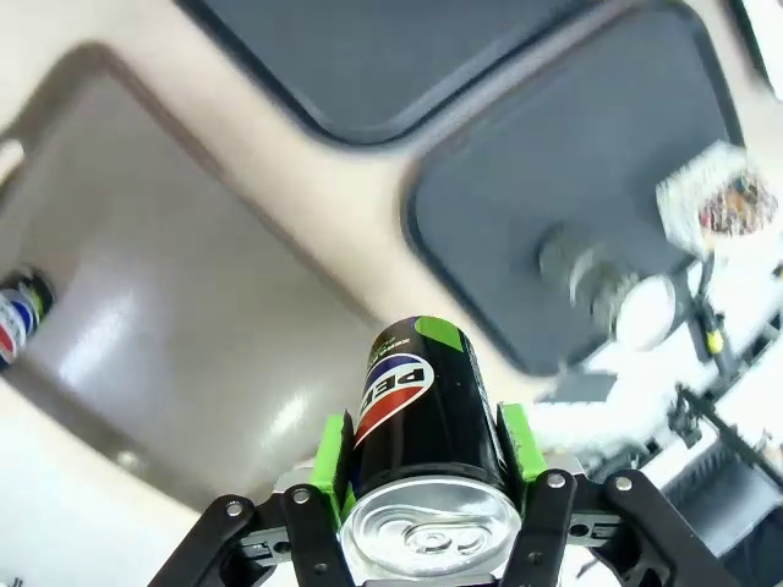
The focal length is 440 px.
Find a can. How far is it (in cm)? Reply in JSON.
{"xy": [433, 514], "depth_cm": 9.9}
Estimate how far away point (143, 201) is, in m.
0.265
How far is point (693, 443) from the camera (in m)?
0.740
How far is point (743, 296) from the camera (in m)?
0.665
